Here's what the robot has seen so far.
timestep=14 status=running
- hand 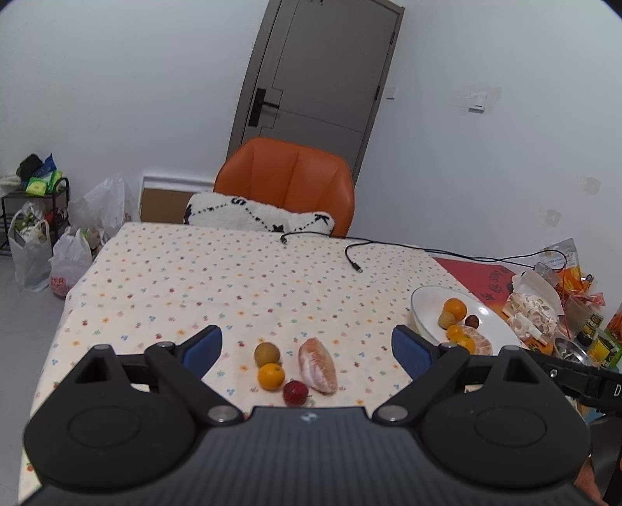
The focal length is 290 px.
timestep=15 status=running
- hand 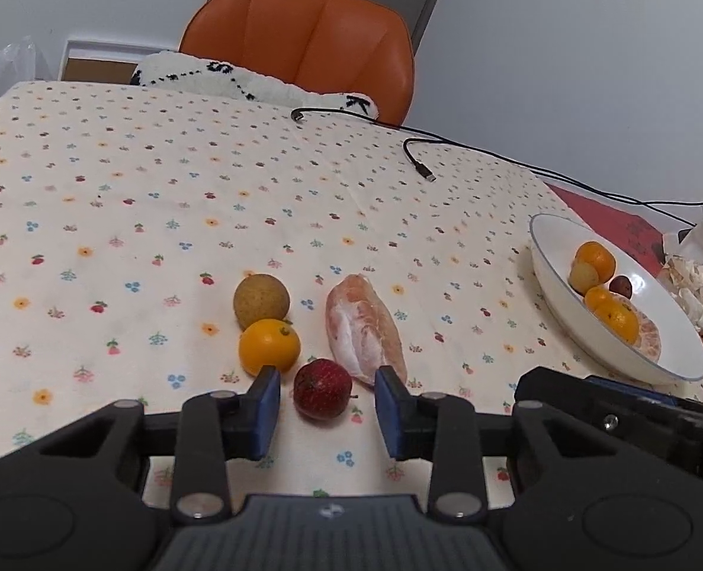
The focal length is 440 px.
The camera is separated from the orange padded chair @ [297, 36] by 813 mm.
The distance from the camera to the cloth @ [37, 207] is 202 mm.
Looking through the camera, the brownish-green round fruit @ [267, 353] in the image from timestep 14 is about 267 mm away.
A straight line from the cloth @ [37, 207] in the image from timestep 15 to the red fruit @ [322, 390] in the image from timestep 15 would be 190 mm long.
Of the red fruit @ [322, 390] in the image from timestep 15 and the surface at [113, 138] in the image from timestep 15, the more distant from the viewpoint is the surface at [113, 138] in the image from timestep 15.
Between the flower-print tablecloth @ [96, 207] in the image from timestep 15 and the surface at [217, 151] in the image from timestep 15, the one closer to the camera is the flower-print tablecloth @ [96, 207] in the image from timestep 15.
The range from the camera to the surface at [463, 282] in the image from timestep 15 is 305 mm.
